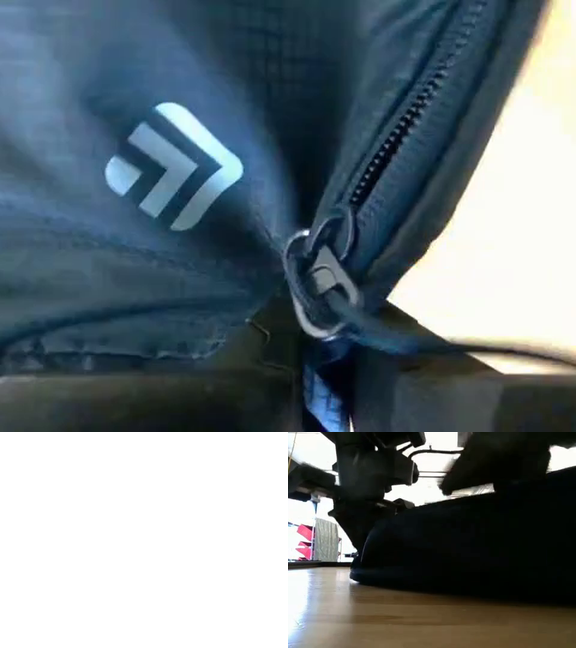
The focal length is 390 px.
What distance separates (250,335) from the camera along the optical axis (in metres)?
0.067

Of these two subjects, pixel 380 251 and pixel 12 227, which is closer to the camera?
pixel 380 251

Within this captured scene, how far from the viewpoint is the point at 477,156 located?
0.135m

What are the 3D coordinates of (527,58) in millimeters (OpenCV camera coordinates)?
(83, -55, 134)

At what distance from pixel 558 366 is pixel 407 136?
0.360 ft

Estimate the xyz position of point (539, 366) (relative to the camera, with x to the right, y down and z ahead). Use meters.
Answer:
(0.096, 0.057, 0.146)

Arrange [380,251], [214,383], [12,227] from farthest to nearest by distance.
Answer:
[12,227] → [380,251] → [214,383]

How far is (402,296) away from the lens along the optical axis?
144mm

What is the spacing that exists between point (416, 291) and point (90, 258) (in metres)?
0.122

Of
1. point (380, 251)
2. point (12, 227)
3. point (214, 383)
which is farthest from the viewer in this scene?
point (12, 227)

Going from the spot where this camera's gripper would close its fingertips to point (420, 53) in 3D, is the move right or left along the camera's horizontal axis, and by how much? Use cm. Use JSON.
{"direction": "right", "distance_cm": 3.2}

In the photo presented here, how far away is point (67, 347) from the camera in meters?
0.148

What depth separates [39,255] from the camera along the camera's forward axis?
0.474 ft

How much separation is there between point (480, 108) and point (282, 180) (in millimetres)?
70

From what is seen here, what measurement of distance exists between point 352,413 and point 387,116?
84 mm

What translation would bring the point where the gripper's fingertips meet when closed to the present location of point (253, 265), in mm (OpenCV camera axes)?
(-22, -2, 30)

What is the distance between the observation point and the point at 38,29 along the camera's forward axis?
0.131 m

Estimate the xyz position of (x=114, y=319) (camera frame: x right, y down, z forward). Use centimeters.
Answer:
(-6.6, 4.0, 14.7)

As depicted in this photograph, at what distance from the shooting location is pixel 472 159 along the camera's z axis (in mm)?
134

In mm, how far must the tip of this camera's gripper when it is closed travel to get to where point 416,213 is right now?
40

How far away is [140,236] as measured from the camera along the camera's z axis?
0.471 ft

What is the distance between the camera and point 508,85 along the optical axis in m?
0.133

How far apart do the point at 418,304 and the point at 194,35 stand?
0.407ft

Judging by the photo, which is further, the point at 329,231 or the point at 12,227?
the point at 12,227

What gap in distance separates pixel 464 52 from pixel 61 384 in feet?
0.441

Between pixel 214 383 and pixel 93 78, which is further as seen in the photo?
pixel 93 78

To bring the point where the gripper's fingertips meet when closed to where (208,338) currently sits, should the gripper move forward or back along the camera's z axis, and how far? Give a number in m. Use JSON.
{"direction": "forward", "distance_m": 0.035}
